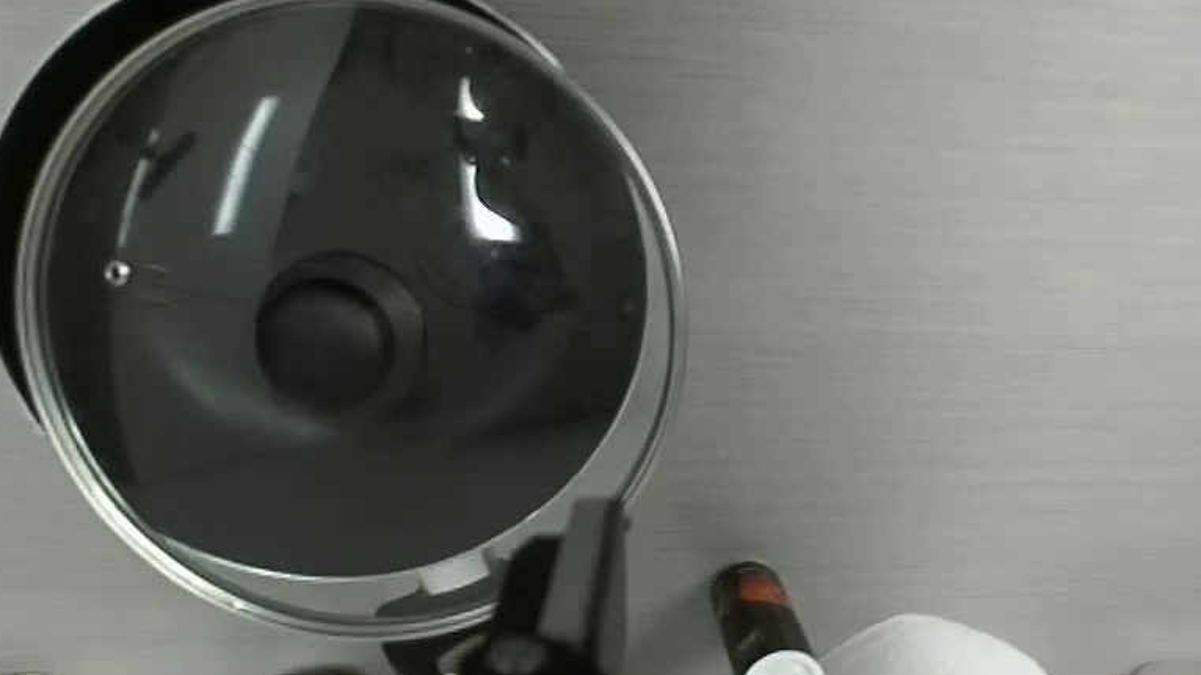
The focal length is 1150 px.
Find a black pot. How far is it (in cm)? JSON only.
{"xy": [55, 104], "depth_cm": 39.6}
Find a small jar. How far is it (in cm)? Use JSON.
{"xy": [754, 614], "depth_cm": 55.9}
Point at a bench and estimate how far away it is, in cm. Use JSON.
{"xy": [1044, 238], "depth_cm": 58.2}
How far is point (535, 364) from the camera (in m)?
0.440
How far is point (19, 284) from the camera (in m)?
0.416
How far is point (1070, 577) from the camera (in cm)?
66.0
